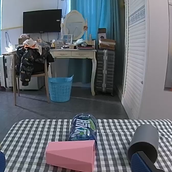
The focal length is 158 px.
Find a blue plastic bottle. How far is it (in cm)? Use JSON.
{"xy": [83, 128], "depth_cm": 35.3}
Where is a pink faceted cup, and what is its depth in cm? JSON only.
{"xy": [71, 156], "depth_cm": 29.0}
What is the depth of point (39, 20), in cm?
246.8
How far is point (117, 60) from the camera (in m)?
2.340
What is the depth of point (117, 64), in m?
2.345
